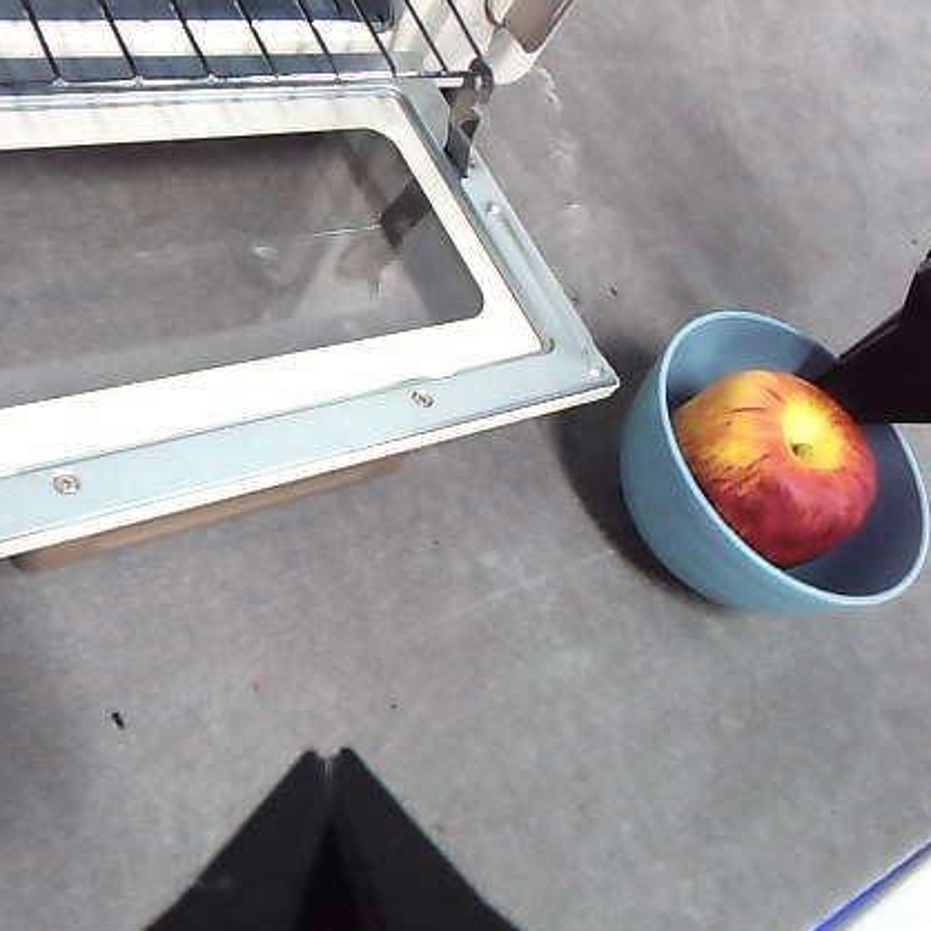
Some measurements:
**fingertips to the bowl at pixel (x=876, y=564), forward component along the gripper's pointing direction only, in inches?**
Around 9.4 inches to go.

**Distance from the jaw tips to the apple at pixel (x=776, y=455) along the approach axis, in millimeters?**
233 millimeters or so.

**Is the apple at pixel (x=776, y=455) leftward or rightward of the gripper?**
My answer: right.

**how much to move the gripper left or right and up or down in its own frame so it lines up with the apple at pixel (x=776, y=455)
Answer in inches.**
The gripper should go 6.0 inches to the right and 1.0 inches down.

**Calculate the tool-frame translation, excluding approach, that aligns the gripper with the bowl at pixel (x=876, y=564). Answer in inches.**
To line the gripper up with the bowl at pixel (x=876, y=564) in its own frame, it should move 7.8 inches to the right and 2.7 inches down.

